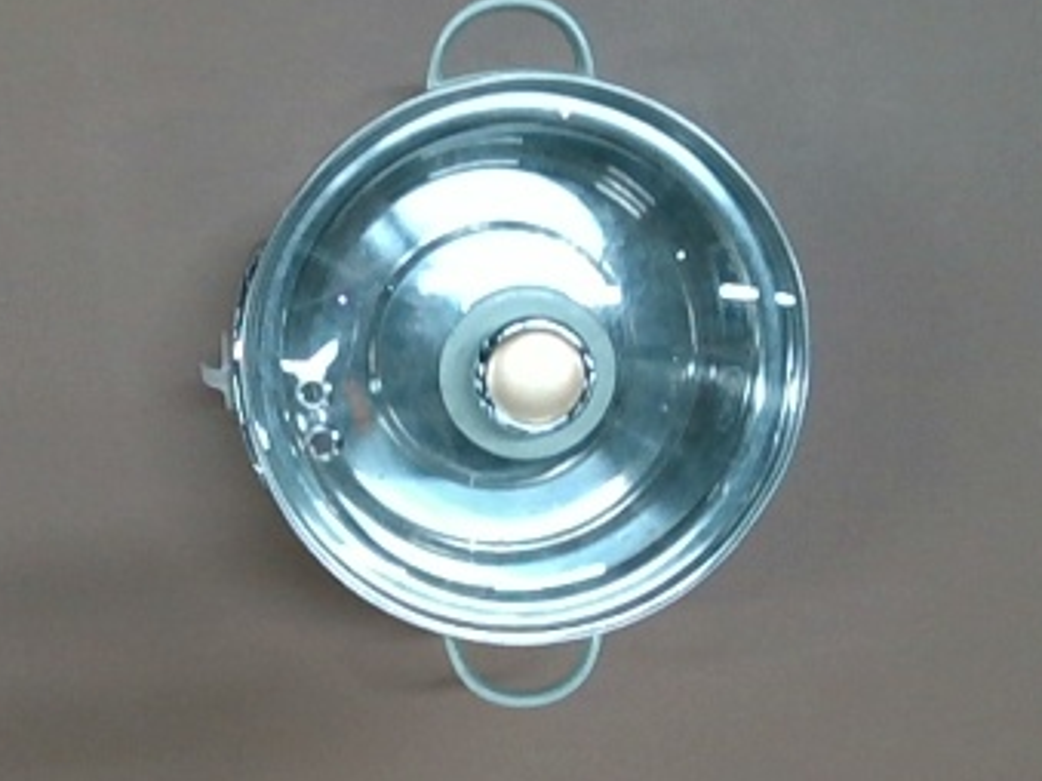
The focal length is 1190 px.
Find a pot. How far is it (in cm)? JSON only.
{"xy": [511, 376], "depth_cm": 45.6}
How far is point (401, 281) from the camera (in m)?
0.597
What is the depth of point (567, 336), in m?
0.456
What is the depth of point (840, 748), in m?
0.662
